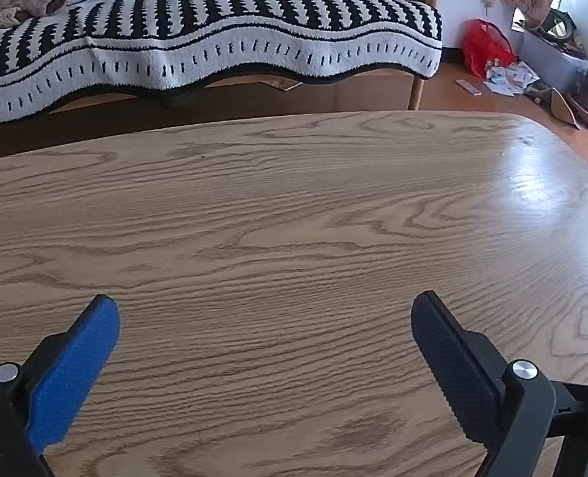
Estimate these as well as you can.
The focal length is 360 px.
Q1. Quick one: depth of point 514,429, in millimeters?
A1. 52mm.

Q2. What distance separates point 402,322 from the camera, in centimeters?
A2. 27.0cm.

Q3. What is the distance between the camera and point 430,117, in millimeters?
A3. 498mm.

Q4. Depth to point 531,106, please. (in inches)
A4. 68.6in.

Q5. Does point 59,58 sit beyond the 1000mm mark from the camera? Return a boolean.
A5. False

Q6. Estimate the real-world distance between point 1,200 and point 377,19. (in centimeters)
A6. 98.9cm.

